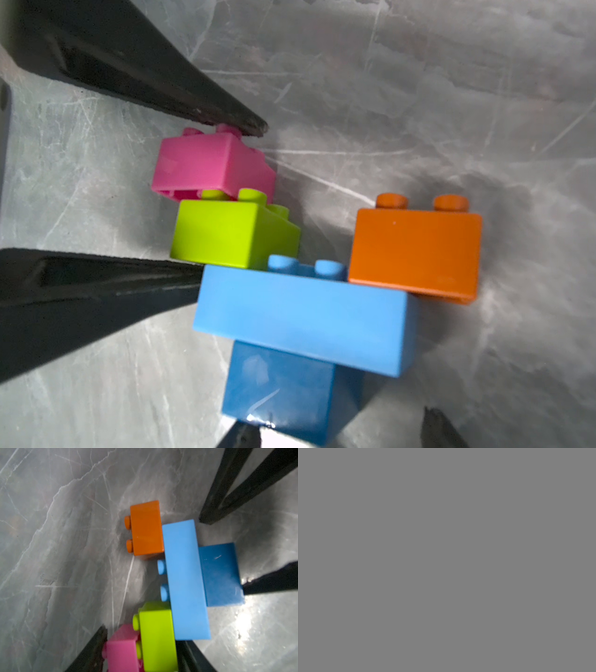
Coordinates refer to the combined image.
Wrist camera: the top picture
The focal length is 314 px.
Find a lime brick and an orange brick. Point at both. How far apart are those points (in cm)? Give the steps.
Lime brick: pixel (232, 233), depth: about 9.4 cm
Orange brick: pixel (415, 246), depth: about 7.9 cm
Offset in the image plane: about 5.1 cm
Depth offset = 9.4 - 7.9 = 1.5 cm
Distance = sqrt(offset in the image plane^2 + depth offset^2) = sqrt(5.1^2 + 1.5^2) = 5.3 cm
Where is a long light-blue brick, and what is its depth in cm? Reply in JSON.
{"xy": [305, 325], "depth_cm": 8.0}
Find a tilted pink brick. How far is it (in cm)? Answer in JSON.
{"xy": [213, 170], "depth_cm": 10.1}
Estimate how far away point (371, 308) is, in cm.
7.5
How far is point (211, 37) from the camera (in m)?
0.163
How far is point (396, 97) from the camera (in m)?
0.121
